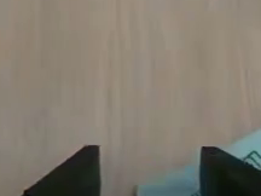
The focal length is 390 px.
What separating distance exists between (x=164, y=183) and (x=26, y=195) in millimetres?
45

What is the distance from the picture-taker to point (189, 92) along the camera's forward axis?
0.392 feet

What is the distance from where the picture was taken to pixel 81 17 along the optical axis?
0.391 feet

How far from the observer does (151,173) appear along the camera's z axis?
10.8 centimetres

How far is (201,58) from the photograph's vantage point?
125 mm

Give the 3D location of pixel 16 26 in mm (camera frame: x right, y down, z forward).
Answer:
(-34, -21, 113)

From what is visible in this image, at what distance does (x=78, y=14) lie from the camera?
0.119 metres

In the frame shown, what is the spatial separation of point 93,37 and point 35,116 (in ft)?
0.100

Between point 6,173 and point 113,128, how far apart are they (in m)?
0.031

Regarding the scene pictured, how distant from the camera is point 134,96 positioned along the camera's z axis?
0.115 metres

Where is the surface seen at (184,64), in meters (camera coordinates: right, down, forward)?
(0.016, -0.010, 0.122)

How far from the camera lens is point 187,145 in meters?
0.114

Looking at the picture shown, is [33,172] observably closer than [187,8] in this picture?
Yes

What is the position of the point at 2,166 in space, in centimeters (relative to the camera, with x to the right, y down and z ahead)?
(-3.3, 1.8, 9.9)

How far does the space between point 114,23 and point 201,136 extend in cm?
4.3

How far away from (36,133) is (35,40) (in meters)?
0.028

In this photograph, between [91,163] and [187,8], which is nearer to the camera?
[91,163]

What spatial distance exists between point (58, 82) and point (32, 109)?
0.036 ft

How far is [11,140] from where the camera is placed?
0.334 feet

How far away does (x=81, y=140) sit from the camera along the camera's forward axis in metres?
0.107

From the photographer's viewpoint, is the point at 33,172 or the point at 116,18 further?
the point at 116,18
